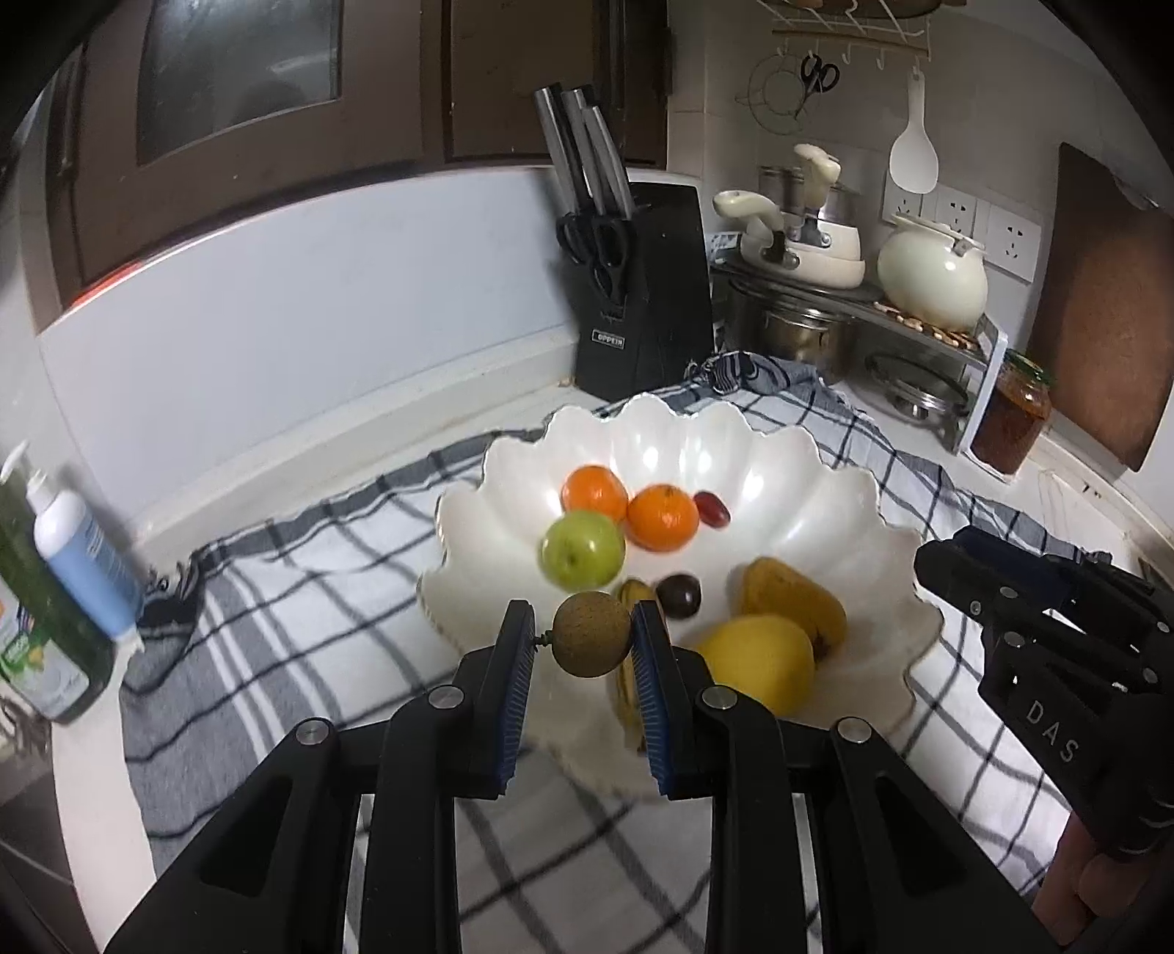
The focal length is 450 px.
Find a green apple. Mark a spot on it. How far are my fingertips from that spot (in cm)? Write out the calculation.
Where the fingertips would meet: pixel (580, 616), depth ≈ 13.1 cm
Green apple: pixel (580, 555), depth ≈ 25.3 cm
Ahead = object depth - fingertip depth = 25.3 - 13.1 = 12.2 cm
Right of the fingertips ≈ 0.0 cm
Down from the fingertips ≈ -0.3 cm
Distance = sqrt(ahead^2 + right^2 + down^2) = sqrt(12.2^2 + 0.0^2 + (-0.3)^2) = 12.2 cm
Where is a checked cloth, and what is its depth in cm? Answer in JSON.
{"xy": [312, 621], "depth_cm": 25.8}
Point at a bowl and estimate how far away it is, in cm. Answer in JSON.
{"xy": [800, 511], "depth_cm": 30.1}
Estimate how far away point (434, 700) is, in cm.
7.4
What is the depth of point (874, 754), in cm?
5.4
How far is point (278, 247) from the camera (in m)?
0.25
